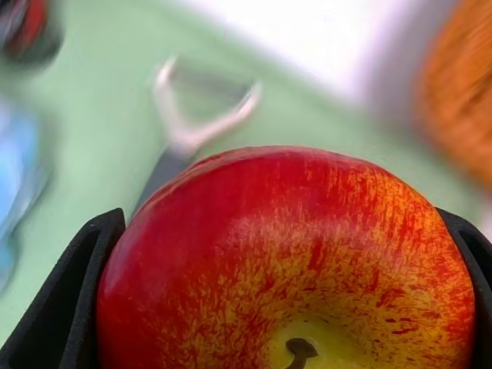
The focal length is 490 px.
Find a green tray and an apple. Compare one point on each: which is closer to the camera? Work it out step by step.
Green tray: at (130, 28), depth ≈ 32.9 cm
Apple: at (285, 307), depth ≈ 8.1 cm
Comparison: 8.1 < 32.9
Closer: apple
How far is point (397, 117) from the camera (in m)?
0.321
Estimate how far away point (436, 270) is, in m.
0.083
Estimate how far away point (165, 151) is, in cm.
29.5
